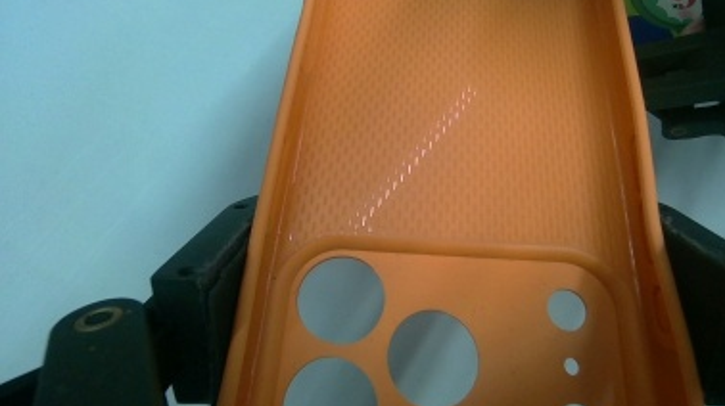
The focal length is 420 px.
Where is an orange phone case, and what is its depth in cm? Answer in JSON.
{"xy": [451, 152], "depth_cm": 9.0}
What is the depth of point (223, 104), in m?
0.187
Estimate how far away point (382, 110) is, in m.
0.092
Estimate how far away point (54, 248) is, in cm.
16.6
